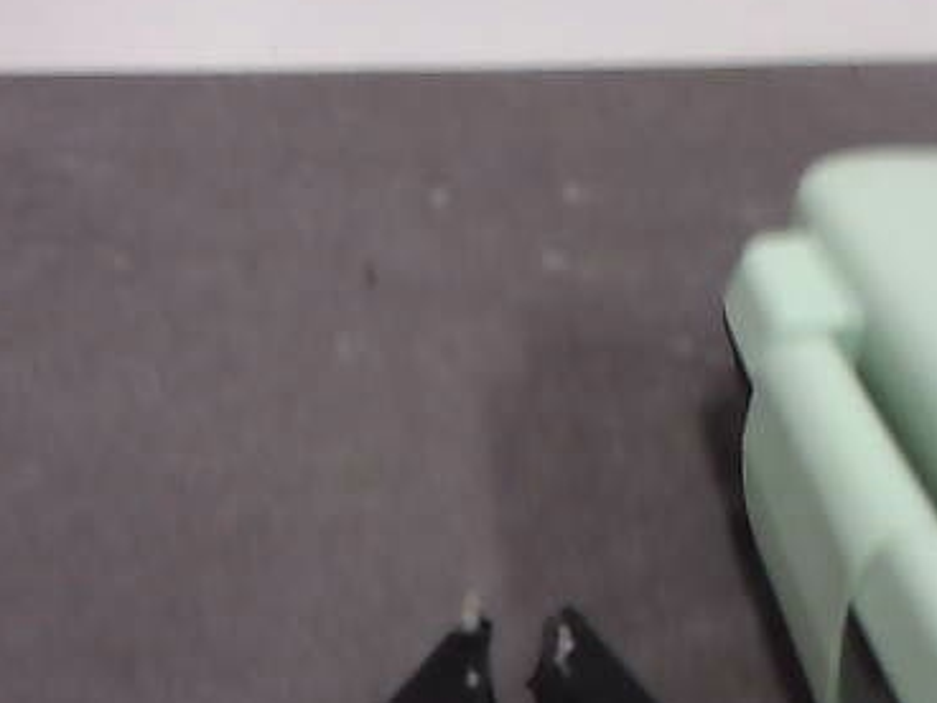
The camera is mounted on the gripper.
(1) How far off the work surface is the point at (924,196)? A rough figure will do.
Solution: It's 9 cm up.
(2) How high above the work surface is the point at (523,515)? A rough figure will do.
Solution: It's 0 cm up.
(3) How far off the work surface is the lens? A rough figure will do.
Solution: The camera is at 21 cm.
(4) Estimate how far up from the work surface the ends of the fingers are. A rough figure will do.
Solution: The drop is 12 cm.
